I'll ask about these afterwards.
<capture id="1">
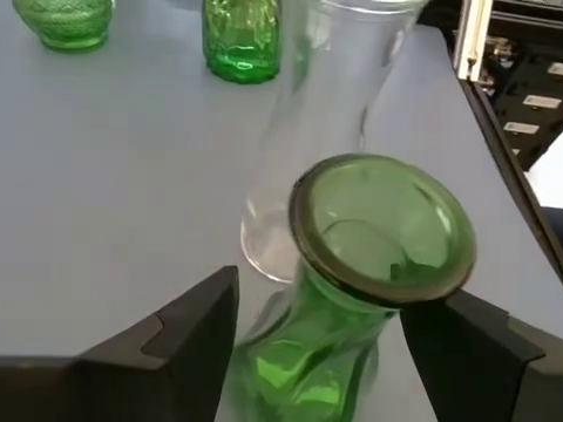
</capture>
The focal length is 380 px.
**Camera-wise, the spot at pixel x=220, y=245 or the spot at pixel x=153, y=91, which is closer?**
the spot at pixel x=220, y=245

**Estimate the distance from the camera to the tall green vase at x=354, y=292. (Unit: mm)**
74 millimeters

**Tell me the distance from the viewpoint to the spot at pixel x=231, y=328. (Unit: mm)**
95 millimeters

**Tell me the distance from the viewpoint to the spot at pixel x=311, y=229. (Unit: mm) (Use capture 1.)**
78 millimeters

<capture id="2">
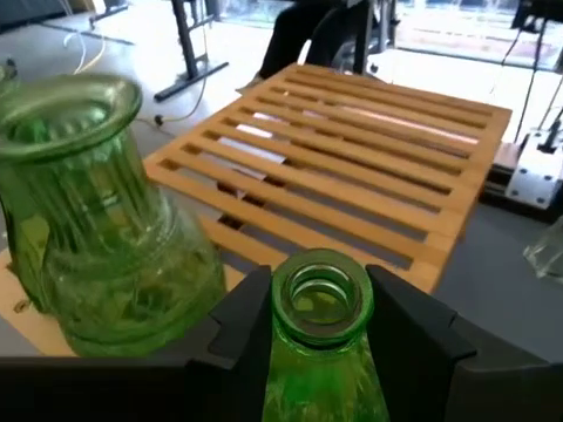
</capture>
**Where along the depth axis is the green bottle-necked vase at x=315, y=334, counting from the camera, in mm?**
90 millimeters

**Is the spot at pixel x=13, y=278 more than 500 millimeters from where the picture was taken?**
nope

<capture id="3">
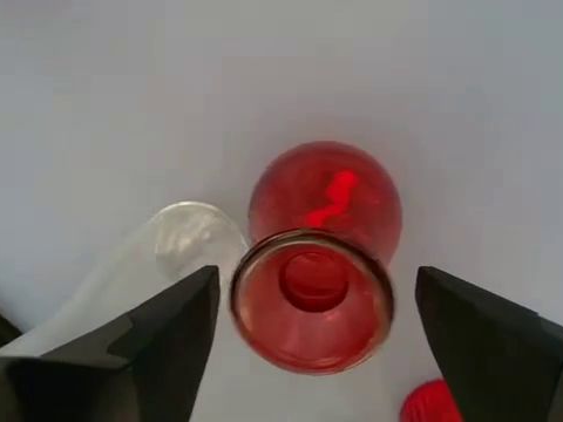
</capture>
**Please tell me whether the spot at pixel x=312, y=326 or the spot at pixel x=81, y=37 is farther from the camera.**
the spot at pixel x=81, y=37

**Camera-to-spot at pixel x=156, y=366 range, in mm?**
66 millimeters

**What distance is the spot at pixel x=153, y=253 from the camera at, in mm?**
215 millimeters

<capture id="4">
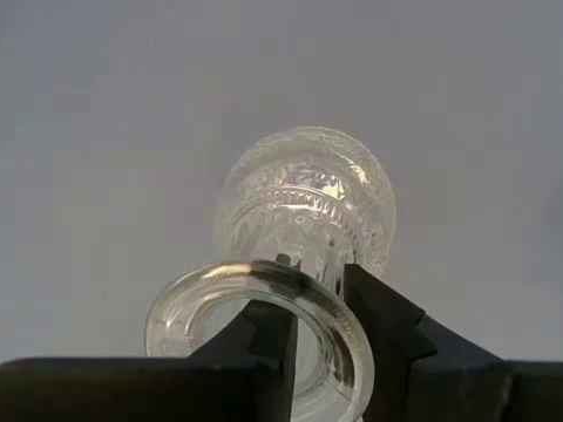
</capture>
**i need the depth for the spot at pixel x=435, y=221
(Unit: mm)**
239 millimeters

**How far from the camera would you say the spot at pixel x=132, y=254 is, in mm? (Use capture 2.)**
132 millimeters

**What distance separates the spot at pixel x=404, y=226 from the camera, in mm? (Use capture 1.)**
83 millimeters

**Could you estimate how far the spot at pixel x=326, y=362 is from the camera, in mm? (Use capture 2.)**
98 millimeters

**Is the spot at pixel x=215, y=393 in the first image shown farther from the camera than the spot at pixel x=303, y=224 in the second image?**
nope

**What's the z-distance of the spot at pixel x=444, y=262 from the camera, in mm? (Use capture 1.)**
77 millimeters

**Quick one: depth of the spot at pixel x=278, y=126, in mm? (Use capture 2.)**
358 millimeters

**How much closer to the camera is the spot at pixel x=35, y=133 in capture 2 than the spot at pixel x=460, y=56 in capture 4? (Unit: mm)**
111 millimeters

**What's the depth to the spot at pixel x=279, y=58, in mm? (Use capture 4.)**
223 millimeters

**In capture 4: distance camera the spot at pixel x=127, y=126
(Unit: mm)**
234 millimeters

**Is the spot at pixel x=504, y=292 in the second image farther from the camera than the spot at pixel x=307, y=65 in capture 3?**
yep

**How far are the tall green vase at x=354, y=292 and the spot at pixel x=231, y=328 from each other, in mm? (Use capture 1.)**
36 millimeters

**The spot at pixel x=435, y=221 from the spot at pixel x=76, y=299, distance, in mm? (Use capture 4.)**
245 millimeters

